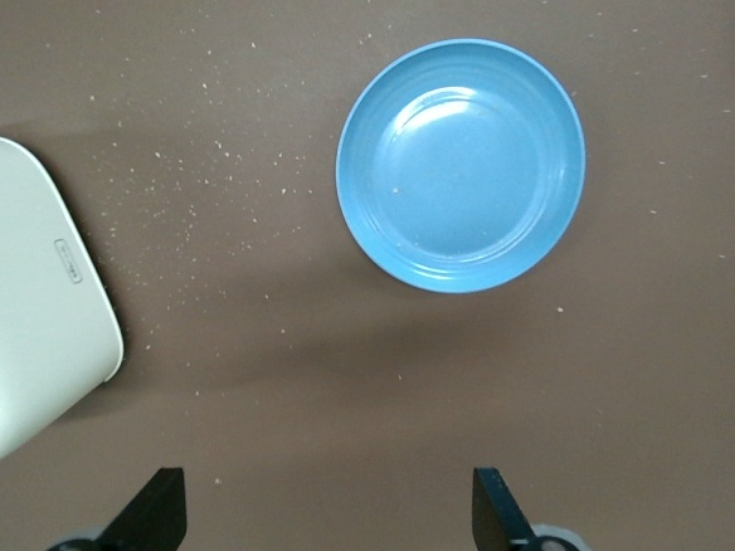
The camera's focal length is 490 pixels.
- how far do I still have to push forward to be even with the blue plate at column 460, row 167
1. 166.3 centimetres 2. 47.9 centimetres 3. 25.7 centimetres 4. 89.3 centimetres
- 3.
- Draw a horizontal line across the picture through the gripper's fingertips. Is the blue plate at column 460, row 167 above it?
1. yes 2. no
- 1.
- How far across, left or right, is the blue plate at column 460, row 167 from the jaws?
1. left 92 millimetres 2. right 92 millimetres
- 2.
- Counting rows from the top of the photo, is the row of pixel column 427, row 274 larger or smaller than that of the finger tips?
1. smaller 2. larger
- 1.
